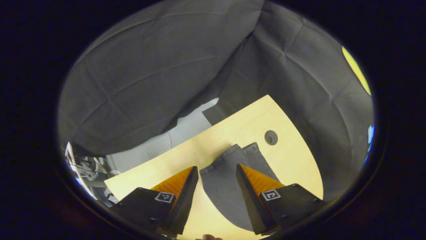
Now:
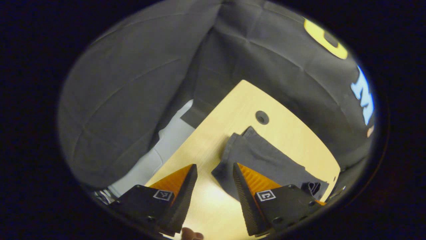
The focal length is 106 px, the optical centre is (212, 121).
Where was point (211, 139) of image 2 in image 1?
[212, 144]
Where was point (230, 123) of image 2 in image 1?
[238, 133]
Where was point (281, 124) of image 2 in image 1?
[287, 149]
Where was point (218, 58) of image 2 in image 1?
[253, 65]
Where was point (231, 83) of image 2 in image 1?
[257, 93]
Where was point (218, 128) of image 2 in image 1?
[223, 135]
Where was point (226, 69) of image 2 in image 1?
[258, 78]
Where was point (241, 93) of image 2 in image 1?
[261, 107]
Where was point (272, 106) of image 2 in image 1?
[285, 129]
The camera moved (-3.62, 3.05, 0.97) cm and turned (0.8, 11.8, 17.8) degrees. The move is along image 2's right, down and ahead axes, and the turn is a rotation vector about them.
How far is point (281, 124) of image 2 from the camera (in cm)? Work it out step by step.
Match in image 1: (287, 149)
Lens distortion: too large to triangulate
Estimated depth: about 37.8 cm
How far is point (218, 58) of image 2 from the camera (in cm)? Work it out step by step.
Match in image 1: (253, 65)
Lens distortion: too large to triangulate
Estimated depth: about 65.3 cm
